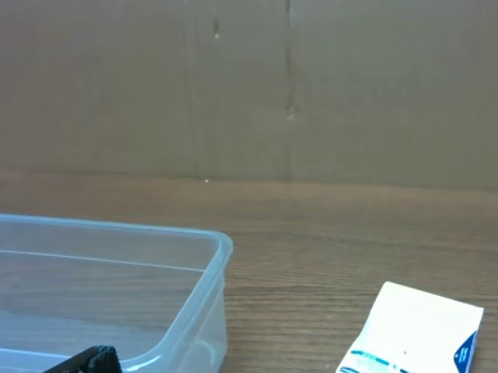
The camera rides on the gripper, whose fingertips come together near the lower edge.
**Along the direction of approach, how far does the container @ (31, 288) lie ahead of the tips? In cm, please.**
Around 23.4 cm.

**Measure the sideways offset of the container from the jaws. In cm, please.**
25.1 cm left.

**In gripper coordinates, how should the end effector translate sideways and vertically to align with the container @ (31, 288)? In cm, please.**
25.1 cm left, 13.9 cm down.

